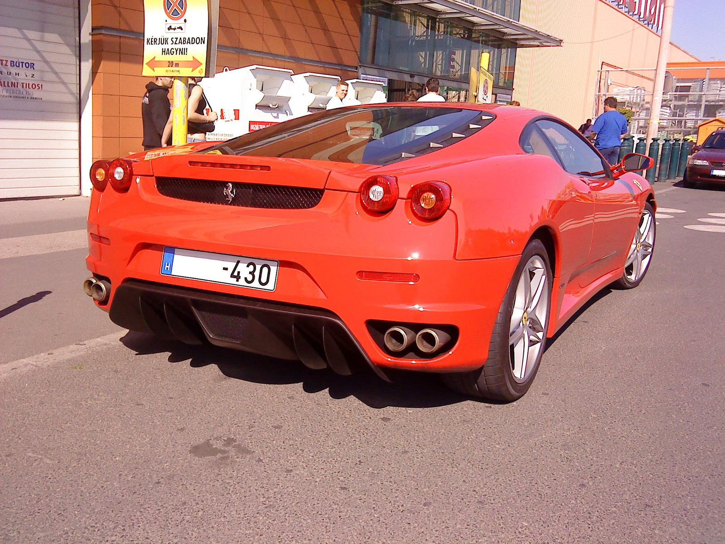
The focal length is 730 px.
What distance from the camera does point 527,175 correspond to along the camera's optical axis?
128 inches

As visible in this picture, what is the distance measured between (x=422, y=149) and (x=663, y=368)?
186 centimetres

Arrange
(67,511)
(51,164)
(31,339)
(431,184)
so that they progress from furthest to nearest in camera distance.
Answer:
(51,164) > (31,339) > (431,184) > (67,511)

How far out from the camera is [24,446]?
8.71 feet

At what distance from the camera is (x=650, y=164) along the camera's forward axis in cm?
541

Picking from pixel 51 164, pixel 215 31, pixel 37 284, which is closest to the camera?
pixel 37 284

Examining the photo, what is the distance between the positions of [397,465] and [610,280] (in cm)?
291

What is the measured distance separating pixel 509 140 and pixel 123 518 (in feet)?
7.76

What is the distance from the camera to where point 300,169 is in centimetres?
285

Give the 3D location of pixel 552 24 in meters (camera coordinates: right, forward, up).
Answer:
(9.34, 35.91, 12.17)

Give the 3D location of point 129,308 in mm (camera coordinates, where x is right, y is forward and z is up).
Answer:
(-1015, 3174, -161)

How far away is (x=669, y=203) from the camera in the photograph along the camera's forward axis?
570 inches

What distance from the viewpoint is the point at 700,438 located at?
3.00 meters

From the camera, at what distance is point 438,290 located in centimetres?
268

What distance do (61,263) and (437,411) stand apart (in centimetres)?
415

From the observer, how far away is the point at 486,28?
21578mm

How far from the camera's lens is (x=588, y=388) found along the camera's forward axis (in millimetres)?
3531

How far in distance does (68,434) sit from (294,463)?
2.93 ft

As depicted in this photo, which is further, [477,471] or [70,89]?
[70,89]

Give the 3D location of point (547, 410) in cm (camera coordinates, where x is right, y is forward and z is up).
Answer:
(82, 323, -61)

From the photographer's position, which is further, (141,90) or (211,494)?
(141,90)

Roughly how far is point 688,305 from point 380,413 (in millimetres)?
3337
